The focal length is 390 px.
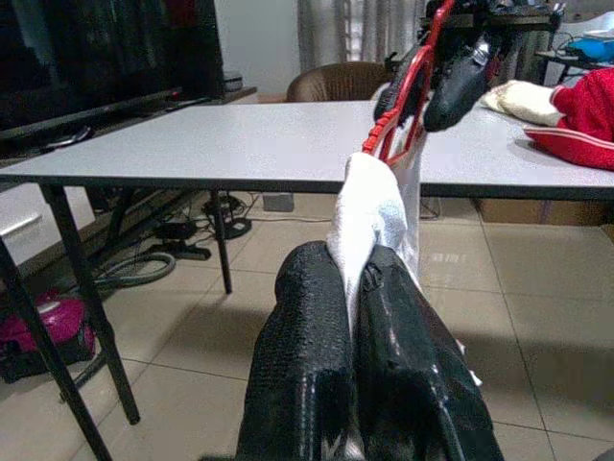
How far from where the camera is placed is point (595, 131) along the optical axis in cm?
59.0

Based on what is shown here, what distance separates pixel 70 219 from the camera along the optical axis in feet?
2.609

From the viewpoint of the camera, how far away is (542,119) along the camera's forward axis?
732mm

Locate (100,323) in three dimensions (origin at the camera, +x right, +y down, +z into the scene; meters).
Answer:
(-0.477, 0.211, 0.878)

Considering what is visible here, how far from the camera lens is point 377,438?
68 millimetres

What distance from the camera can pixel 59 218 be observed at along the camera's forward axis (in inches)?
30.79

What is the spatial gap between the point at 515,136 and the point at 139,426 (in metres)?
1.071

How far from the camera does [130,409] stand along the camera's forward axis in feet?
3.204

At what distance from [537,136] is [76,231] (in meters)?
0.877

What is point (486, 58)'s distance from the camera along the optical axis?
0.741 ft

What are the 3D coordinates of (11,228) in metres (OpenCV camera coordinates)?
(-0.791, -0.004, 1.024)

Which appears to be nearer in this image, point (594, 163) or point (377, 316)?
point (377, 316)

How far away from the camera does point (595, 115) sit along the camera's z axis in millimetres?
604

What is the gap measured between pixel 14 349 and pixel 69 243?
554 mm

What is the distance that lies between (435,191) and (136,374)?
1.034m

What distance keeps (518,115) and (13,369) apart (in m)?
1.463

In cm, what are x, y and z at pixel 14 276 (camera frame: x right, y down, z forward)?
(-51.1, 8.0, 67.0)

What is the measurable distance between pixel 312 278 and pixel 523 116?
86.1 cm

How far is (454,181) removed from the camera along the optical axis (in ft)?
1.638
